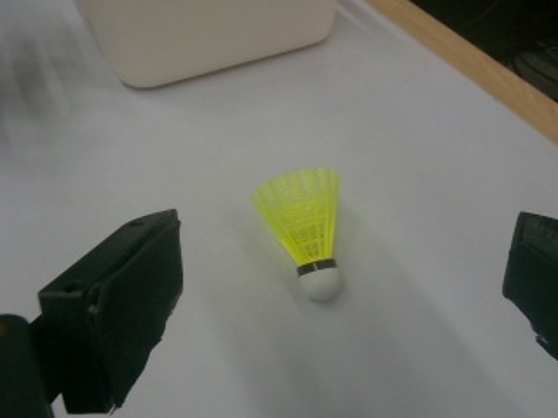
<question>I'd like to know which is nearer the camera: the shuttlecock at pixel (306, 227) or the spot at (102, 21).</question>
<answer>That would be the shuttlecock at pixel (306, 227).</answer>
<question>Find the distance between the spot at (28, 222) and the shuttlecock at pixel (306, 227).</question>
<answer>Best guess: 19.6cm.</answer>
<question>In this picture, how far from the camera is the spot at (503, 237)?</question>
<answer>The spot at (503, 237) sits about 28.4cm away.</answer>
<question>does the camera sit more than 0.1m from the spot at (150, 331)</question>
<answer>no</answer>
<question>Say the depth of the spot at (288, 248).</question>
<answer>Somewhere near 24.6cm.</answer>
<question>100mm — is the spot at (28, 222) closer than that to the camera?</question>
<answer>no</answer>
